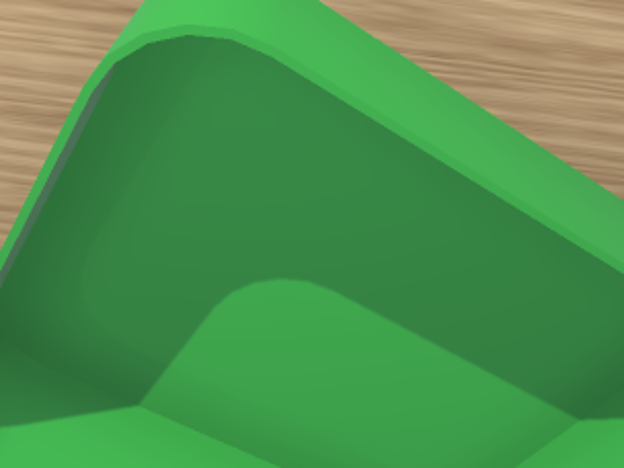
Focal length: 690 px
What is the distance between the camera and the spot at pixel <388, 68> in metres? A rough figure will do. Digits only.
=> 0.22
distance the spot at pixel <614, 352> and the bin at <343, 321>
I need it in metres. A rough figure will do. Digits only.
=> 0.12
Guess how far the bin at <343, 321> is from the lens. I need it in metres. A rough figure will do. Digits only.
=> 0.31
